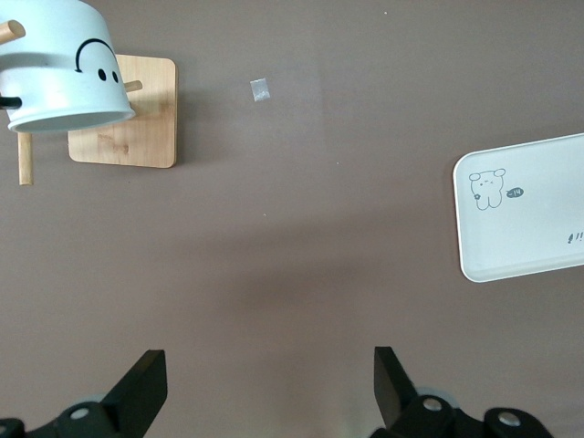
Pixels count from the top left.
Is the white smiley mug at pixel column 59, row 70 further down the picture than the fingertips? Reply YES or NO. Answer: NO.
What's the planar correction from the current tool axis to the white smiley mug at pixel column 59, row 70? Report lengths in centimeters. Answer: You'd move 16.4 cm to the left and 16.6 cm up.
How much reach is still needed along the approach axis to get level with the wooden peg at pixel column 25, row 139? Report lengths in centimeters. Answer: Roughly 16.3 cm.
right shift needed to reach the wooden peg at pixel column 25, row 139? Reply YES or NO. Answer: NO.
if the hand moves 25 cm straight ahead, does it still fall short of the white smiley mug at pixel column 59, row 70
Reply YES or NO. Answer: NO.
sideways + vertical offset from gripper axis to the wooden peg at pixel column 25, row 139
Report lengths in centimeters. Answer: The in-plane displacement from the gripper axis to the wooden peg at pixel column 25, row 139 amounts to 23.3 cm to the left and 12.4 cm up.
